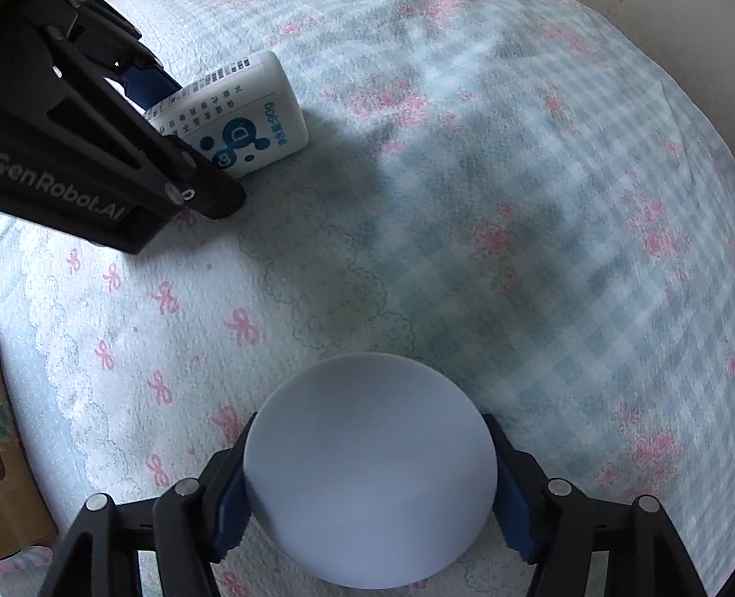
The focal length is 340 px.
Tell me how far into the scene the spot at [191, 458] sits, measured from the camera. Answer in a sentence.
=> The range from the camera to the spot at [191, 458] is 113 mm.
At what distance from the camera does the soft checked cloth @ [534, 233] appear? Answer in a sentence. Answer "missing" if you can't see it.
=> The depth of the soft checked cloth @ [534, 233] is 125 mm.
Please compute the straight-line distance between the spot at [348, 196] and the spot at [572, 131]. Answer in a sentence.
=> distance from the spot at [348, 196] to the spot at [572, 131] is roughly 123 mm
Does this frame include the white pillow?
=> no
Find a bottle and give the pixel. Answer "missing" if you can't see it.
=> [255, 108]
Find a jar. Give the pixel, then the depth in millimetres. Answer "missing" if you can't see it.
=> [370, 469], 73 mm
